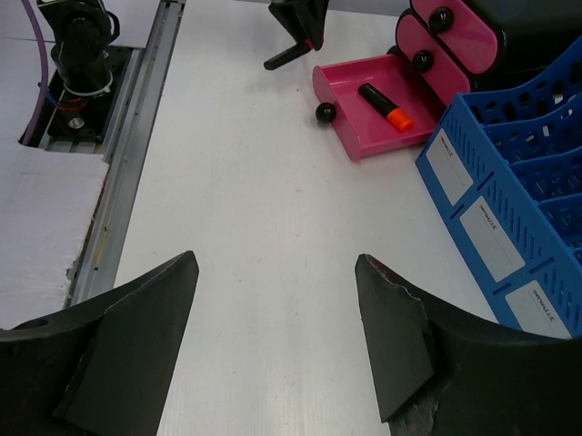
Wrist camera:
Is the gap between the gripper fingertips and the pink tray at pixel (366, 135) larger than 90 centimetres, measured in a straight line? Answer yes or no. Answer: no
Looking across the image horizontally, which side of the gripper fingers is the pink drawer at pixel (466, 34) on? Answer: right
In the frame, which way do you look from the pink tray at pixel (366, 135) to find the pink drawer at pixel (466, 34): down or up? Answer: up
